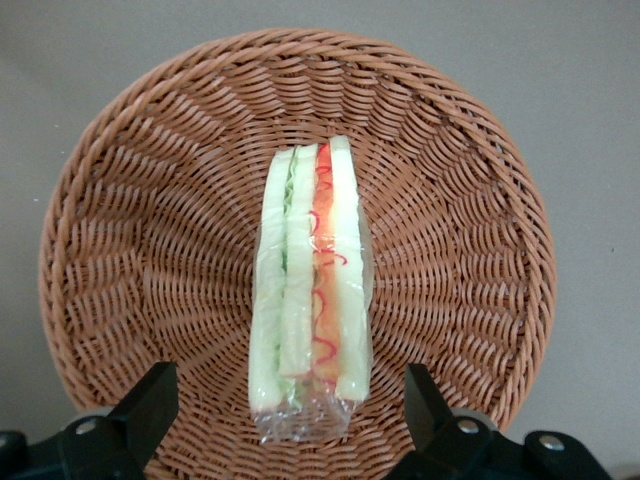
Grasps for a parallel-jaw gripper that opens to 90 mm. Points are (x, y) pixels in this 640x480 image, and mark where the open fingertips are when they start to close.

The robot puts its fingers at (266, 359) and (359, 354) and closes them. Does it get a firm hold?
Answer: No

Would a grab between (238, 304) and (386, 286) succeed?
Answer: Yes

